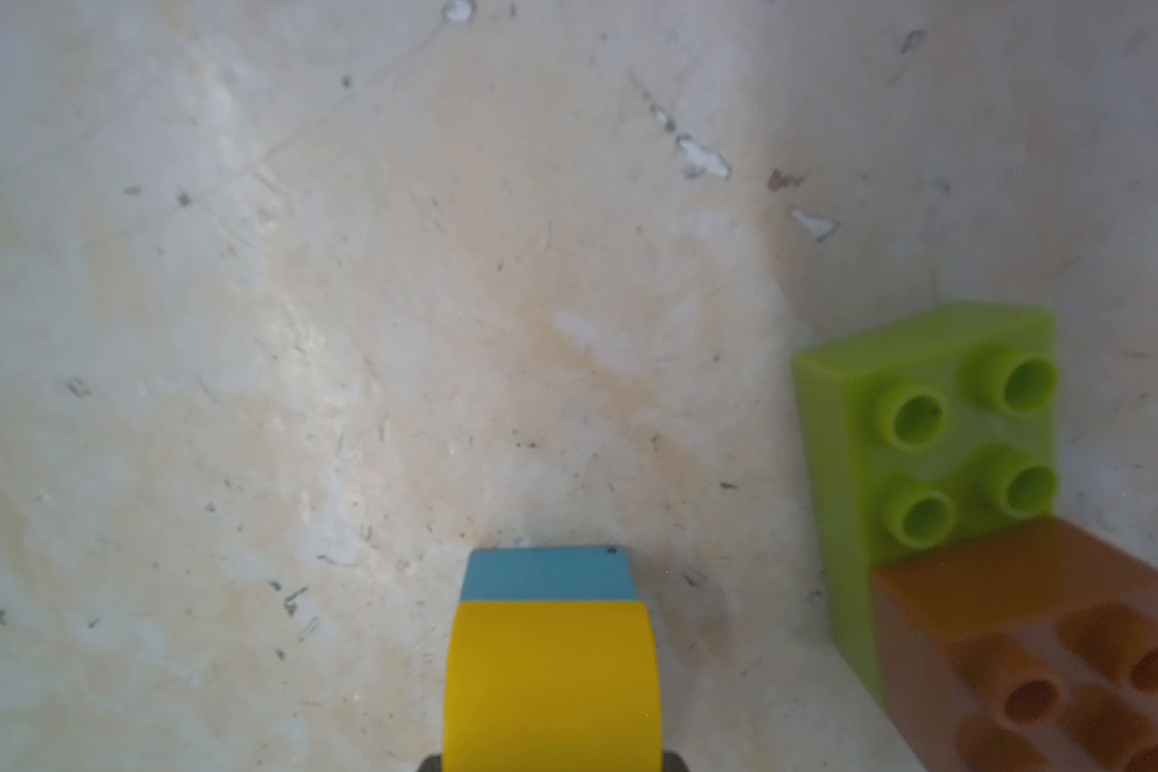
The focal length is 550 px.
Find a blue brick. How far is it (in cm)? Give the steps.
Position in the image: (548, 576)
Edge pixels: (464, 574), (631, 573)
Size in the image = √((631 − 464)² + (574 − 573)²) = 167 px
Actual size ≈ 3.0 cm
Depth = focal length × actual size ÷ size in the image = 550 × 3.0 ÷ 167 = 9.9 cm
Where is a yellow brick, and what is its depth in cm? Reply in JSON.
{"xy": [551, 689], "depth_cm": 7.9}
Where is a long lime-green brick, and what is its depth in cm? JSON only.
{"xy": [924, 408], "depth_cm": 8.4}
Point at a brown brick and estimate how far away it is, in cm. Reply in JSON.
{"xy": [1040, 664], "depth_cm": 7.5}
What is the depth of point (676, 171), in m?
0.089
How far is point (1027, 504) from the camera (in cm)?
8.7
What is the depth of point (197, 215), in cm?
9.0
